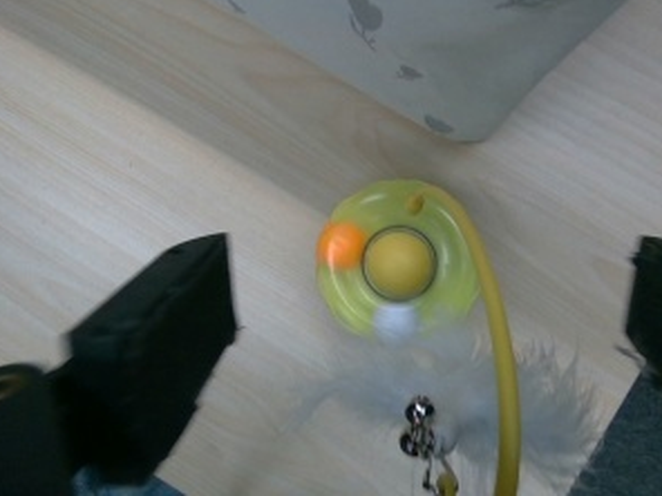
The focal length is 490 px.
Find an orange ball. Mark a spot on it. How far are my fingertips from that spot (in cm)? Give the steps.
Where the fingertips would meet: pixel (424, 256), depth ≈ 11.2 cm
Orange ball: pixel (343, 240), depth ≈ 24.4 cm
Ahead = object depth - fingertip depth = 24.4 - 11.2 = 13.2 cm
Right of the fingertips ≈ -3.0 cm
Down from the fingertips ≈ 0.0 cm
Straight-line distance = √(ahead² + right² + down²) = √(13.2² + (-3.0)² + 0.0²) = 13.5 cm
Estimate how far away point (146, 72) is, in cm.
30.5
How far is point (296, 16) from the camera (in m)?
0.225
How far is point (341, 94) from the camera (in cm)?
30.0
